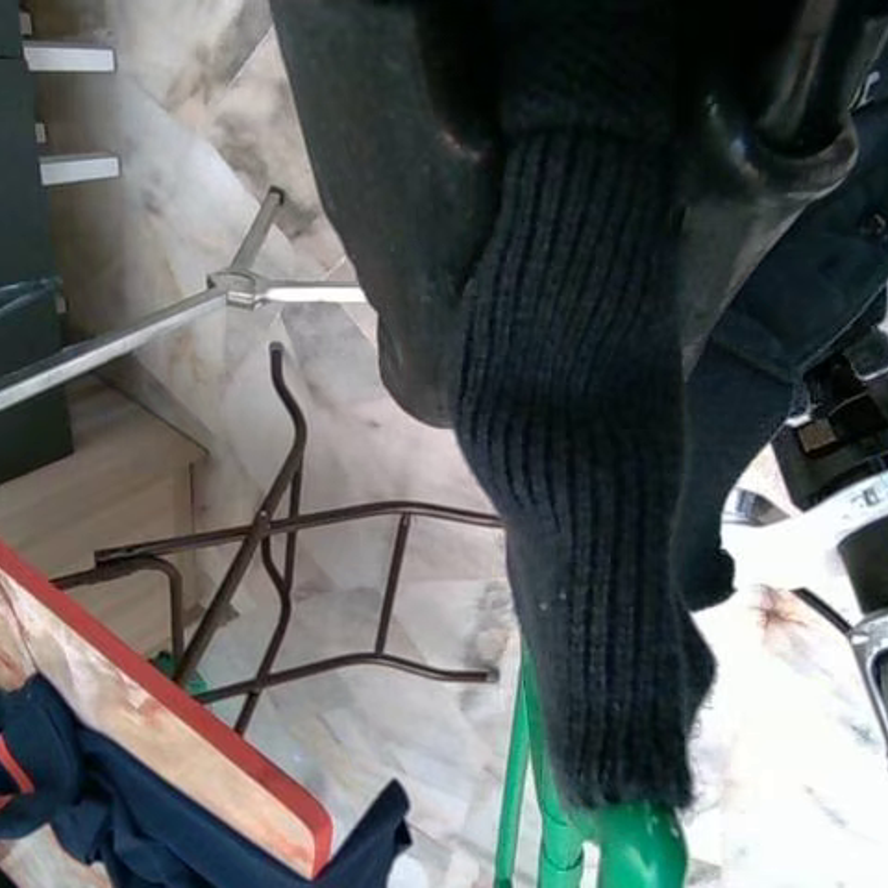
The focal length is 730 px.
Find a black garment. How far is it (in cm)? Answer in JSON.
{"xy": [34, 768], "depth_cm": 68.5}
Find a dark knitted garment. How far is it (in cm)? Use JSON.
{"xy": [576, 300], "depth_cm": 5.7}
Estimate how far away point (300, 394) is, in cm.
132.8
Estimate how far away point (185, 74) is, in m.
1.16
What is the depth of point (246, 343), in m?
1.35
